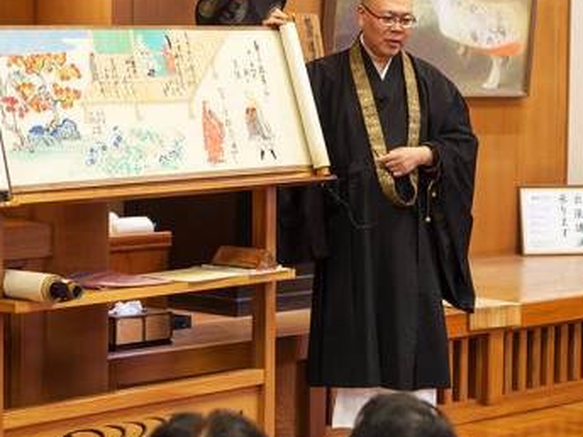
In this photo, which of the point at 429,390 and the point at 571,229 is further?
the point at 571,229

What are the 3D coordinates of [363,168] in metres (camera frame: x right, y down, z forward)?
(0.22, -0.15, 4.95)

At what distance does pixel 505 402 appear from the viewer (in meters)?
6.04

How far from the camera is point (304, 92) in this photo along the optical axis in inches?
182

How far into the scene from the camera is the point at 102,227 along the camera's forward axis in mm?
4530

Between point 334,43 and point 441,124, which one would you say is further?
point 334,43

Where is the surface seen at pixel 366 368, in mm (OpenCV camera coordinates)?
(224, 445, 4909)

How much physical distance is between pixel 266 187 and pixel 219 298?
1.06 m

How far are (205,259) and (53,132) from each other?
175cm

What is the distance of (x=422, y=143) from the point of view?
197 inches

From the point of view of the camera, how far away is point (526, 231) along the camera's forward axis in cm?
765

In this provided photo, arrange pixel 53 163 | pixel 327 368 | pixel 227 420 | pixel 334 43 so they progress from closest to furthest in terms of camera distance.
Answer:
pixel 227 420, pixel 53 163, pixel 327 368, pixel 334 43

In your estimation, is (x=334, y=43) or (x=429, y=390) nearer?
(x=429, y=390)

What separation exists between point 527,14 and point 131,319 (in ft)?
11.6

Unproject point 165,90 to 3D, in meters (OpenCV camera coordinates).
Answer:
(-0.33, -0.34, 4.35)

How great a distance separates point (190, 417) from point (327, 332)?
2.86 metres

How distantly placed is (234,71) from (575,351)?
243cm

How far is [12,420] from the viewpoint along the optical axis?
4.03 m

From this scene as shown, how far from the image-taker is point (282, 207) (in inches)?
197

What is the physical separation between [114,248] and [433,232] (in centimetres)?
100

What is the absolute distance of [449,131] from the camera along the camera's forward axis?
5.03 meters

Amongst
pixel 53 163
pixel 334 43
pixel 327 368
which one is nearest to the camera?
pixel 53 163

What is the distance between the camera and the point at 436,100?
5.04 m
